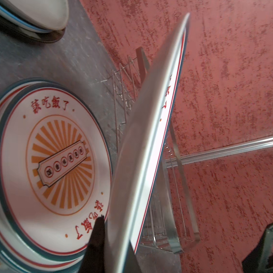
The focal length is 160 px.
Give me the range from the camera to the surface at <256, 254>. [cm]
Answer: 22 cm
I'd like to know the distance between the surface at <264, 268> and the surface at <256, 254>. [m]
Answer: 0.02 m
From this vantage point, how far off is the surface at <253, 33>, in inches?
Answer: 21 in
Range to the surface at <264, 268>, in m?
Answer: 0.22 m
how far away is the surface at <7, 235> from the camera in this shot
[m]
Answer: 0.10 m
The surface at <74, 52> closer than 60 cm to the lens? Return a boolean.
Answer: true
